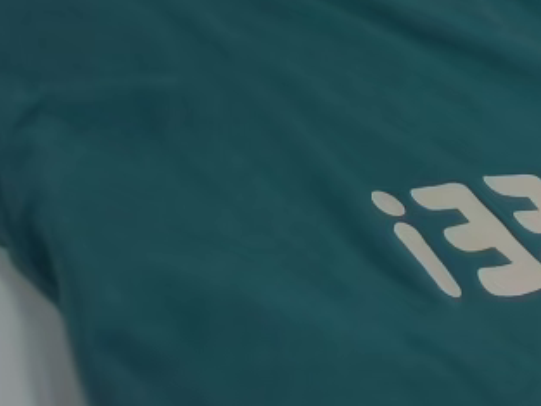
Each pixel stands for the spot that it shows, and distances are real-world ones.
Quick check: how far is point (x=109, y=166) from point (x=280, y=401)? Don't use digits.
Ten centimetres
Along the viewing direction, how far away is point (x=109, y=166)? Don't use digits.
Thirty-two centimetres
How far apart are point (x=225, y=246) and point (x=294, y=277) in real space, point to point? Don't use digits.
Two centimetres
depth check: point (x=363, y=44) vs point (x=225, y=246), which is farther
Point (x=363, y=44)
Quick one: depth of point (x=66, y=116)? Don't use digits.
Thirty-three centimetres
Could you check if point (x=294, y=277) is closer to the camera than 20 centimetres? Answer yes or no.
No
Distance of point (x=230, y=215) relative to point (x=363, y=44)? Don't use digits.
Fifteen centimetres
